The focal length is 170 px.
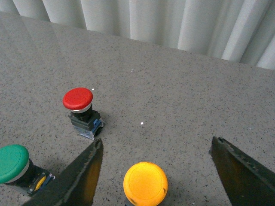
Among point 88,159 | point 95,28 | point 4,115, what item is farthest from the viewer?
point 95,28

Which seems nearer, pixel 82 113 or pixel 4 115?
pixel 82 113

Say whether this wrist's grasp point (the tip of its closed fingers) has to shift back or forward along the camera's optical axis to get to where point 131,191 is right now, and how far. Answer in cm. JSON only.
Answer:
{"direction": "forward", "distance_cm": 4.1}

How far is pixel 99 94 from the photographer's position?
335 millimetres

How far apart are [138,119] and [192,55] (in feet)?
0.81

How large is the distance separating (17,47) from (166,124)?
0.46 metres

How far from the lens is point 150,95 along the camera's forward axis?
1.092 feet

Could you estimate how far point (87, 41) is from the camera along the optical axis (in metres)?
0.49

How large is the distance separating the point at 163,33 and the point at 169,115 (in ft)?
0.98

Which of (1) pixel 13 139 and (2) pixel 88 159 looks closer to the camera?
(2) pixel 88 159

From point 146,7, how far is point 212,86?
0.887 ft

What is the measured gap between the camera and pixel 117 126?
282mm

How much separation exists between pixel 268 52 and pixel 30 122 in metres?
0.51

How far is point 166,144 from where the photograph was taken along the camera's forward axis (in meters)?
0.26

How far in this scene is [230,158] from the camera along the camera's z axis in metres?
0.08

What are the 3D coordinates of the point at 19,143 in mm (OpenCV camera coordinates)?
(-179, 59, 257)

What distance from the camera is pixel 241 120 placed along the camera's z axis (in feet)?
0.95

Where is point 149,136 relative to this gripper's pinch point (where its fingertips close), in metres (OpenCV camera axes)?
(0.010, 0.027, 0.168)

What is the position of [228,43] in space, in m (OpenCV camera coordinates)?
(0.221, -0.150, 0.413)

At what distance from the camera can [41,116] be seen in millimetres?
296

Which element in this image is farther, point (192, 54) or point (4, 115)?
point (192, 54)

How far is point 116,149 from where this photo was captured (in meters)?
0.25

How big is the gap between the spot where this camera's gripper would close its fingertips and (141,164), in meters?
0.07

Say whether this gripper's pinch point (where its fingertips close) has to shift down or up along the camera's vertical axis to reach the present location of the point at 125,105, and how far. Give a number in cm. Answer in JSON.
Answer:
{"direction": "up", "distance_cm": 2.2}

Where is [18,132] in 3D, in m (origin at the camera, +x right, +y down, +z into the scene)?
(-0.191, 0.045, 0.272)

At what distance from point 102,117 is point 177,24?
32.5 centimetres

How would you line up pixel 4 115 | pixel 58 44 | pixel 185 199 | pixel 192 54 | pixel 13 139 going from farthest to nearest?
pixel 58 44 > pixel 192 54 > pixel 4 115 > pixel 13 139 > pixel 185 199
